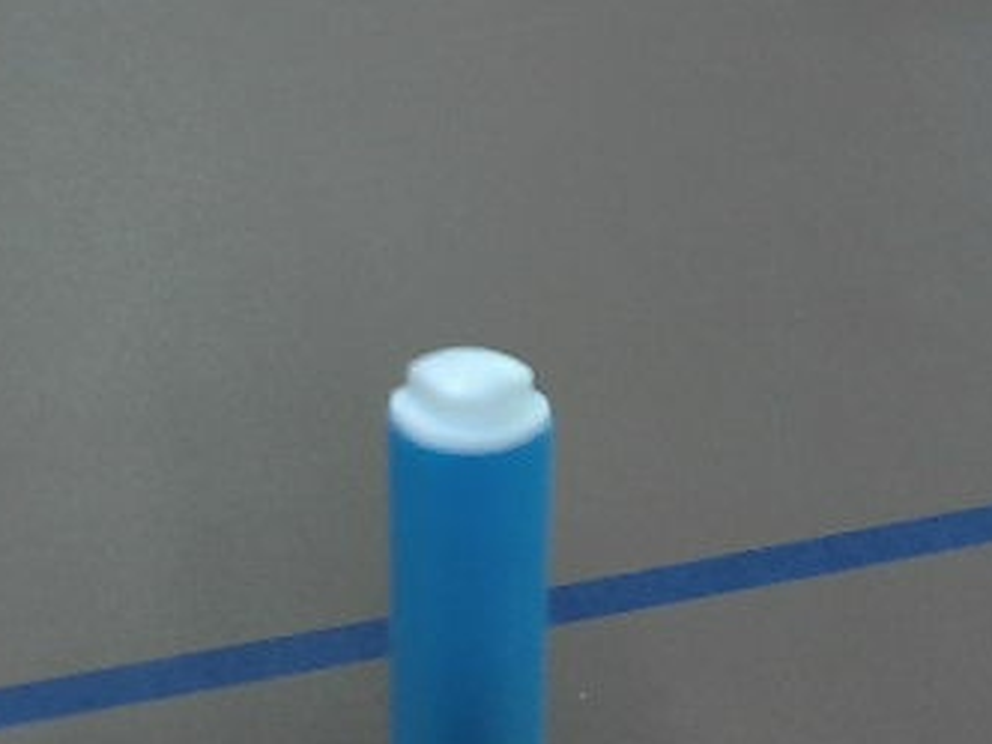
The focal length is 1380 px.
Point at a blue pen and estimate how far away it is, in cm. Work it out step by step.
Location: (470, 425)
Opposite edges: (392, 633), (545, 633)
Size in the image = 545 − 392 = 153 px
Real size ≈ 1.8 cm
Distance from the camera = focal length × real size ÷ size in the image = 1380 × 1.8 ÷ 153 = 16.2 cm
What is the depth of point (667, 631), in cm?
34.6
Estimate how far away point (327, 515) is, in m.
0.370
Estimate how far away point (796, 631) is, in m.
0.345
